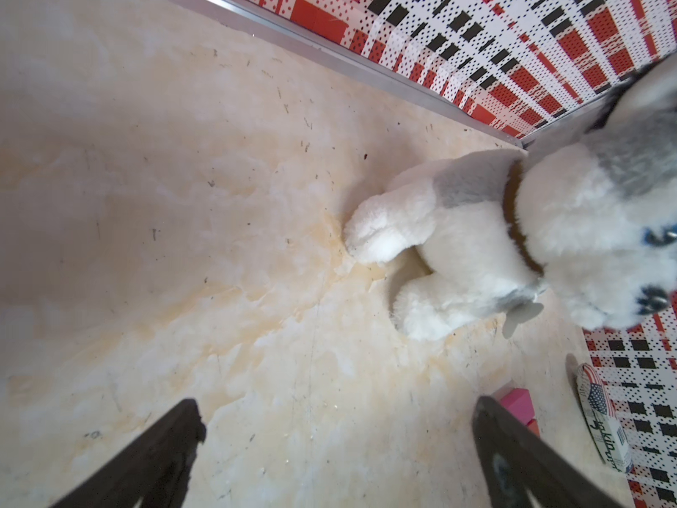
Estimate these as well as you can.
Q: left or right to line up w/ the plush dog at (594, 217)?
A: right
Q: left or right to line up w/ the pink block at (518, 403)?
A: right
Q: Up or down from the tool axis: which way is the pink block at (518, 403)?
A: down
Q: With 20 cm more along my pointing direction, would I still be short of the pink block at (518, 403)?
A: nope
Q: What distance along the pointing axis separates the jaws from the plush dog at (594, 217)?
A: 0.067 m
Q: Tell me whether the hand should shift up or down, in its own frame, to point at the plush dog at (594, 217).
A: up
